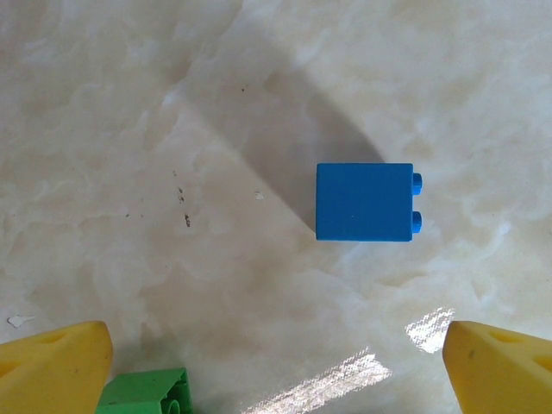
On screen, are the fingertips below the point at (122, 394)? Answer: No.
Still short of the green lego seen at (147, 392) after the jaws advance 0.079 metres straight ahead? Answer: no
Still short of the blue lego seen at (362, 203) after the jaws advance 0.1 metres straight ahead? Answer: no
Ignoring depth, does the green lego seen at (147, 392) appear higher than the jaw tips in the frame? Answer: No.
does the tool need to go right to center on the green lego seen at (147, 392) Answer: no
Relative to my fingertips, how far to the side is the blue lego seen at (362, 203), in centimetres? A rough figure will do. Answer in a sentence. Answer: To be in line with the blue lego seen at (362, 203), the fingertips should slide 3 centimetres right.
